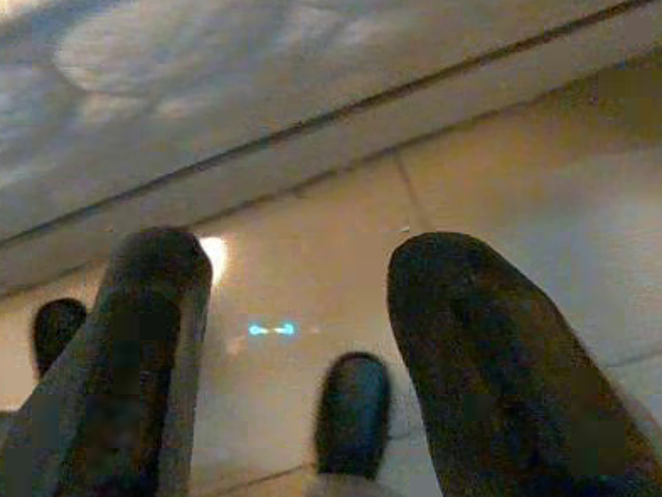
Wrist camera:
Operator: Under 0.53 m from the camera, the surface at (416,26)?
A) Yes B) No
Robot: A)
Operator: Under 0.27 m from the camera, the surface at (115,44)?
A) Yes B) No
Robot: A)
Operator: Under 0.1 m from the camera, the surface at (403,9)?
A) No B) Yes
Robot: A)
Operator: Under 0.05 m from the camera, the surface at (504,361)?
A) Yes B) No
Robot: B)
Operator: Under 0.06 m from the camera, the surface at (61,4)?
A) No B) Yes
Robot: A)
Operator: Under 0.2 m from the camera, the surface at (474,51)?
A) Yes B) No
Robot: B)
